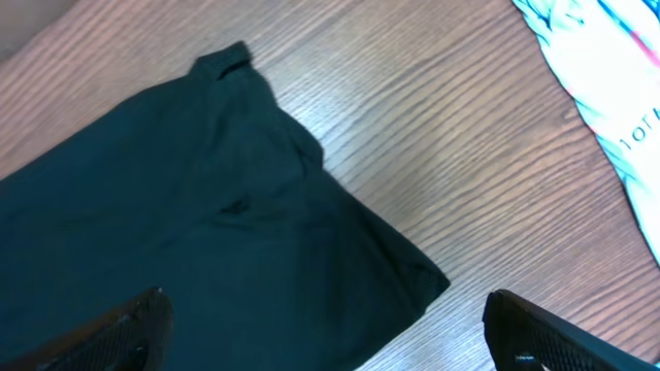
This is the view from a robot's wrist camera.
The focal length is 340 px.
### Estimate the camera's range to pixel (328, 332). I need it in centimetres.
34.0 cm

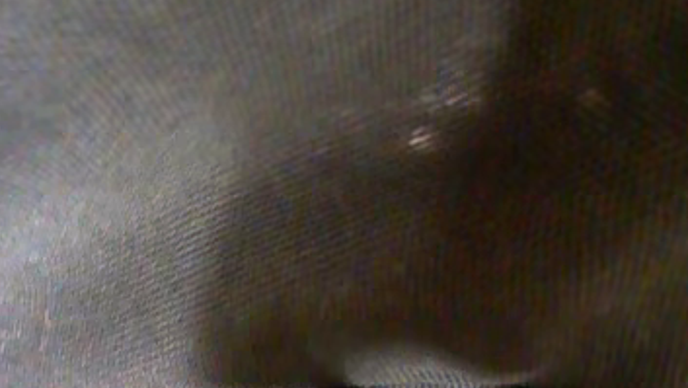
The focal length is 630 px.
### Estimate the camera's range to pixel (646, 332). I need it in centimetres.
8.2 cm

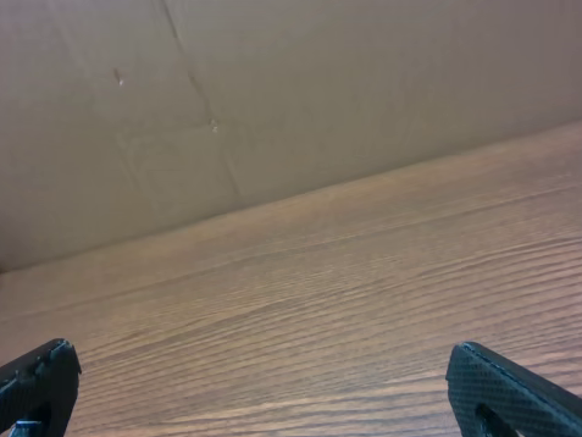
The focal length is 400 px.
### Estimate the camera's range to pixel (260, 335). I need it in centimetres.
37.5 cm

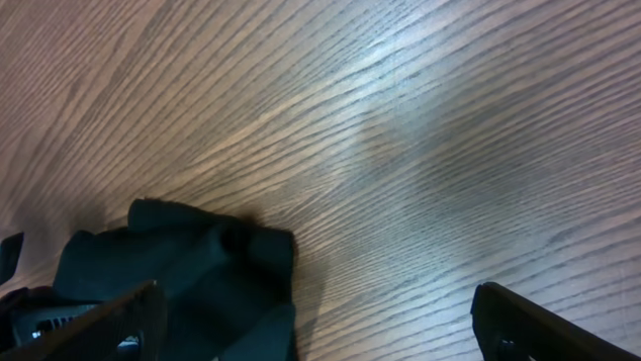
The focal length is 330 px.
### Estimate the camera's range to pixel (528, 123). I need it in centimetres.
19.9 cm

